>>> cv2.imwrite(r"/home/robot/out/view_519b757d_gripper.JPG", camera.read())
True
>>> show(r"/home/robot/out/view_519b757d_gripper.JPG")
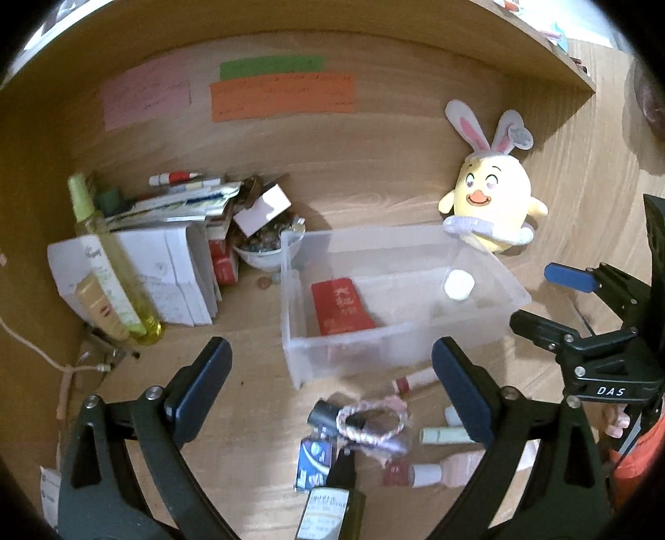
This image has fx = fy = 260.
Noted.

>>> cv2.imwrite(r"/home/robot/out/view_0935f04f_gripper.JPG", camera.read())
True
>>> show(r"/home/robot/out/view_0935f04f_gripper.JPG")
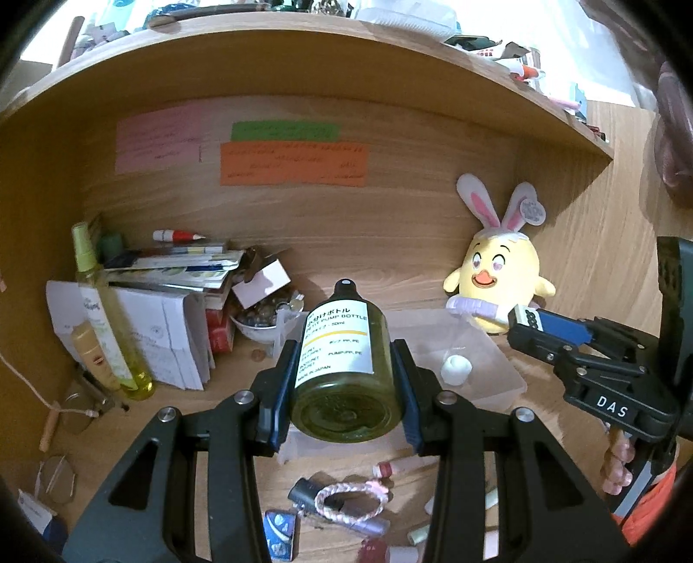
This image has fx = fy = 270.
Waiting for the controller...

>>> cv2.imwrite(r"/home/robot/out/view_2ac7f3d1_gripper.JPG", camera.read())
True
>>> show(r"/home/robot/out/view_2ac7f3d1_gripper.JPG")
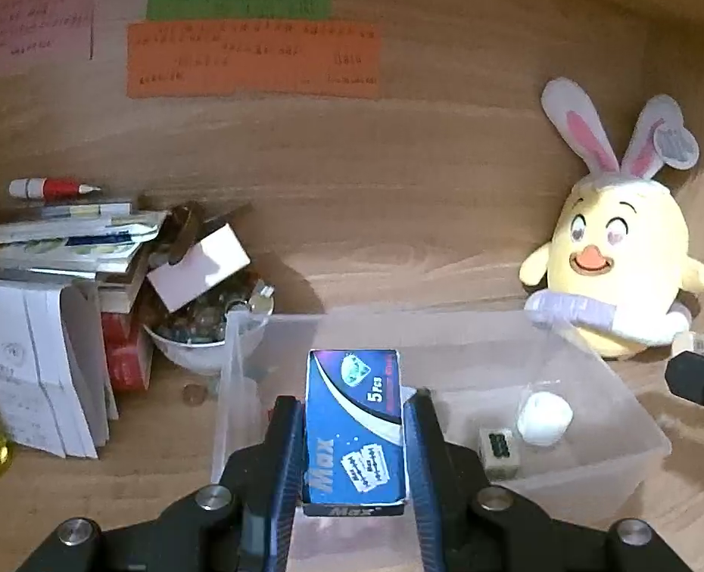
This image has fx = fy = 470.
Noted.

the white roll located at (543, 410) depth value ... 31.5 centimeters
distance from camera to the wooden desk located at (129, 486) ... 25.7 centimeters
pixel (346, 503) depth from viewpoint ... 10.1 centimeters
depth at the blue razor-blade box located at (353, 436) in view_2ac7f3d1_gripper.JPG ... 11.1 centimeters
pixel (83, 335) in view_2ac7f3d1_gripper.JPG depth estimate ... 25.4 centimeters
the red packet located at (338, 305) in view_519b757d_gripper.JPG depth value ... 29.8 centimeters
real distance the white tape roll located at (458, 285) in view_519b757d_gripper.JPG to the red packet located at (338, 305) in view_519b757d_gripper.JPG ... 16.0 centimeters
